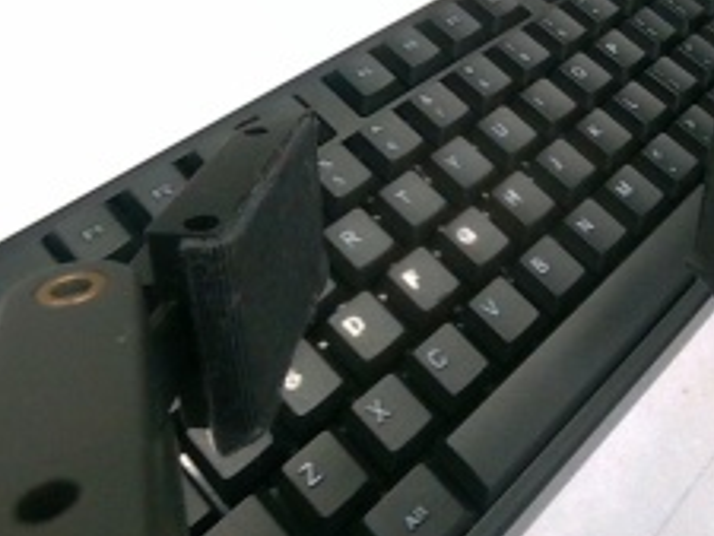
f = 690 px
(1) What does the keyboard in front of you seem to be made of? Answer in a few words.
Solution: Black plastic
(2) what is distance of the letter keys seen at (429, 277) to the camera
Answer in m. Number only.
Solution: 0.17
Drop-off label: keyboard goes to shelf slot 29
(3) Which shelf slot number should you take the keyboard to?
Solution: The keyboard should go to shelf slot 29.
(4) Are the camera and point (420, 106) more than 0.48 m apart? Reply YES or NO.
Solution: NO
(5) From the camera, how far is point (58, 160) in m? Number only.
Solution: 0.21
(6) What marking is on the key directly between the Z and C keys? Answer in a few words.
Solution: A letter X
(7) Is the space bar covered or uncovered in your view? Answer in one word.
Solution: Uncovered
